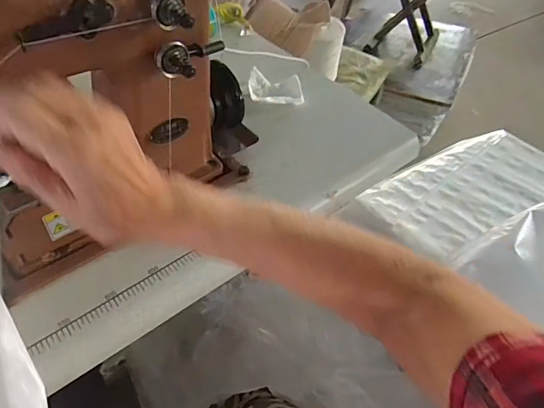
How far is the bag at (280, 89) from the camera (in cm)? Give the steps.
Edges: (247, 83), (303, 93)
Physical span ~ 9.1 cm
Apparent span = sqrt((303 - 247)**2 + (93 - 83)**2) = 57 px
Focal length ~ 420 px
Depth = focal length * physical span / apparent span = 420 * 9.1 / 57 = 67.1 cm
